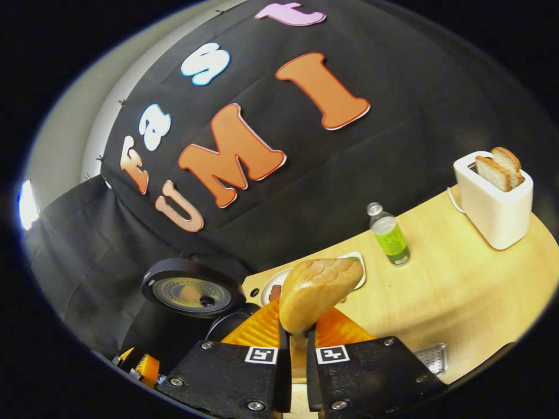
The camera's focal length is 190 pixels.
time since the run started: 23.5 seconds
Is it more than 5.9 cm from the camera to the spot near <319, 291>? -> Yes.
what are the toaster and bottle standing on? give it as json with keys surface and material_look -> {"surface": "table", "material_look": "light wood"}
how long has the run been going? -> 23.5 seconds
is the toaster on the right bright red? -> no, the toaster is white.
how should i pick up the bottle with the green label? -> grip it gently around the middle, keeping it upright
